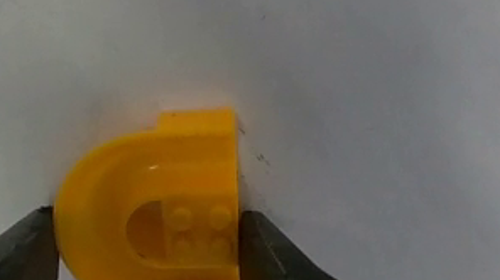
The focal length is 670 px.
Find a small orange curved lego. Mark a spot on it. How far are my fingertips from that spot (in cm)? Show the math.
Where the fingertips would meet: pixel (146, 226), depth ≈ 14.9 cm
Small orange curved lego: pixel (147, 206), depth ≈ 14.2 cm
Ahead = object depth − fingertip depth = 14.2 − 14.9 = -0.7 cm
Right of the fingertips ≈ 0.0 cm
Down from the fingertips ≈ -0.5 cm
Straight-line distance = √(ahead² + right² + down²) = √((-0.7)² + 0.0² + (-0.5)²) = 0.9 cm
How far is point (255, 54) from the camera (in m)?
0.128
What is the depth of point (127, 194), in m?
0.137
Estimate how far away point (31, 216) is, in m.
0.138
